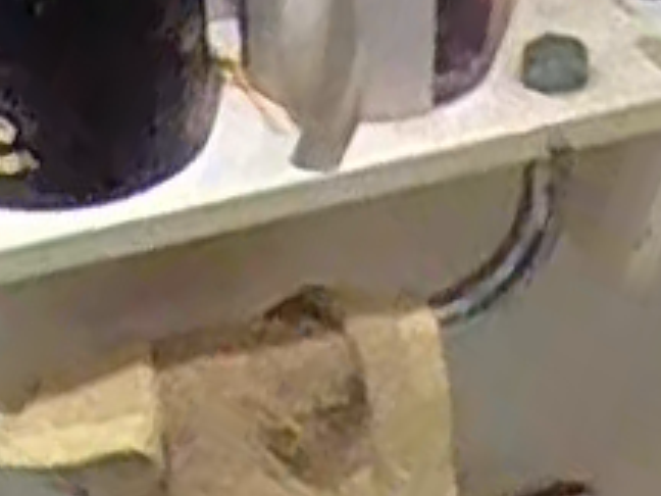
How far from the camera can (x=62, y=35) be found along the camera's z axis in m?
0.478

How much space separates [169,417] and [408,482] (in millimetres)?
100

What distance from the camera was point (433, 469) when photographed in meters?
0.589

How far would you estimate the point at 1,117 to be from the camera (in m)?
0.468

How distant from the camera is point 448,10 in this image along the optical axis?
501mm

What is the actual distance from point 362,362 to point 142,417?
7.8 cm

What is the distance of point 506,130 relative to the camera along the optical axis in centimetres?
52.6

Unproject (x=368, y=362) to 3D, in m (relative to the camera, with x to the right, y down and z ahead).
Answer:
(0.012, 0.037, 0.563)

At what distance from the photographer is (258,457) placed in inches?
22.06

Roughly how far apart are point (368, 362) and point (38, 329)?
106 millimetres

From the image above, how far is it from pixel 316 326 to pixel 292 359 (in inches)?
0.60

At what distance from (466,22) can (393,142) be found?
4.3 centimetres

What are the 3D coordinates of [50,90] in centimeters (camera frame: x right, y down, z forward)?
(-7.8, -4.4, 48.4)

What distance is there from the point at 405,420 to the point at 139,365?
9.6 centimetres

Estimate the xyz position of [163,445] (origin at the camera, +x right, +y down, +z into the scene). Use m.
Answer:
(-0.050, 0.059, 0.525)

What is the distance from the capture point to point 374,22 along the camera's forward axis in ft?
1.628

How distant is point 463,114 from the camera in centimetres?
52.2

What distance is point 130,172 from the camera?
502 millimetres
